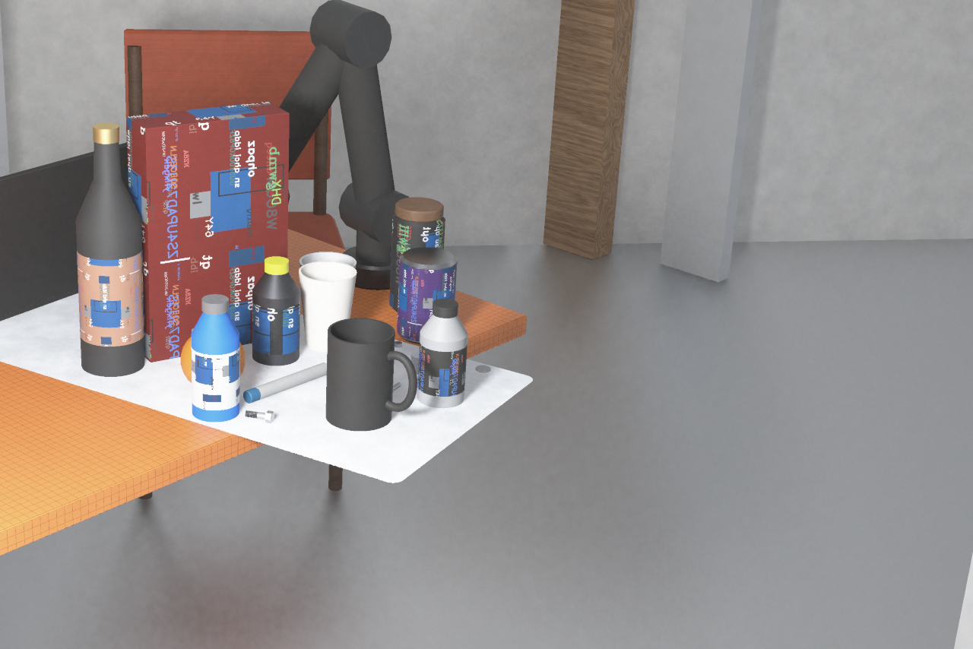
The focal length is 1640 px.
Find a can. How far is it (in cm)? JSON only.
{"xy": [423, 287], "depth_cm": 208.9}
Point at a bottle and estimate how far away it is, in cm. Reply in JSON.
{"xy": [109, 267], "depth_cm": 192.3}
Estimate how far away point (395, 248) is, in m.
2.18
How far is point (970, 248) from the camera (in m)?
4.99
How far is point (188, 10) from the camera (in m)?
4.33
